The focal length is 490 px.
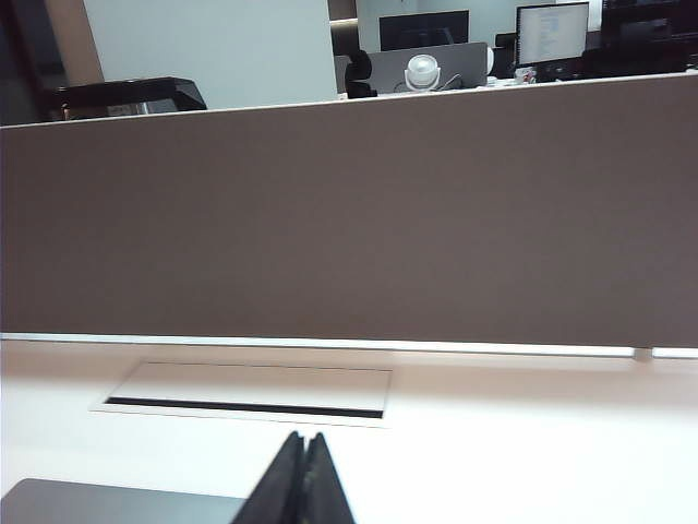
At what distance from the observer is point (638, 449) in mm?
506

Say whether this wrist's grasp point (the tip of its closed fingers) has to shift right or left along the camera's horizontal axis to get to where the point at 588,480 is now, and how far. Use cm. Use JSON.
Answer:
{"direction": "right", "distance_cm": 23.2}

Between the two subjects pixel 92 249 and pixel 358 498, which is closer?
pixel 358 498

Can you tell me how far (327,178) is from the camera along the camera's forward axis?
590mm

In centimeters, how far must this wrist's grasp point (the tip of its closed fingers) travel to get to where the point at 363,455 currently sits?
46.7

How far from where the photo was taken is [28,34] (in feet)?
5.302

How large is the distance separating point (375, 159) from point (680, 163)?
1.037ft

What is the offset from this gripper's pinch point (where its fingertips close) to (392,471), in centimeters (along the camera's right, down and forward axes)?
(4.6, 17.7, 41.1)

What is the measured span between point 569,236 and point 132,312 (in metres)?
0.617

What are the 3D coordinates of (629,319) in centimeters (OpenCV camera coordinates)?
(33.4, 7.2, 60.7)

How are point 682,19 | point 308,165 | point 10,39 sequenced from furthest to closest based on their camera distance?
1. point 682,19
2. point 10,39
3. point 308,165

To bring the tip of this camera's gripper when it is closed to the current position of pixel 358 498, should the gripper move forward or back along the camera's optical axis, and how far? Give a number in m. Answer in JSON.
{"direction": "forward", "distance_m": 0.385}

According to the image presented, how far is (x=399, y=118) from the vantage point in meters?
0.542

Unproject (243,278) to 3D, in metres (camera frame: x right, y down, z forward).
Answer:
(-0.154, 0.026, 0.682)

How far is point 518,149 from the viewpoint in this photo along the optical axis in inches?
21.04

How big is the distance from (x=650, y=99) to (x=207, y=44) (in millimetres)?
1931

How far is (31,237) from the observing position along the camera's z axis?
0.713 m

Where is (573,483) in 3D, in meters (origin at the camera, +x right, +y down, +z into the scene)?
(0.207, 0.212, 0.475)

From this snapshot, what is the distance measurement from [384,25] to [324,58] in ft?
6.463

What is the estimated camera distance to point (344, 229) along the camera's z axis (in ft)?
2.028

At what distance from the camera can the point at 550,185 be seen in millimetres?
546

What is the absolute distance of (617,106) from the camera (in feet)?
1.636

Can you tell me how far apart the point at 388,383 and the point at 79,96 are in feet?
3.445

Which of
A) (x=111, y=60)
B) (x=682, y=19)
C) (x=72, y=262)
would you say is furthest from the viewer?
(x=682, y=19)

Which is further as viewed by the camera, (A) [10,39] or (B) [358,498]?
(A) [10,39]

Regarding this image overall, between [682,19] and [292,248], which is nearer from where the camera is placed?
[292,248]

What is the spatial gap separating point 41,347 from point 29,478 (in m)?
0.356
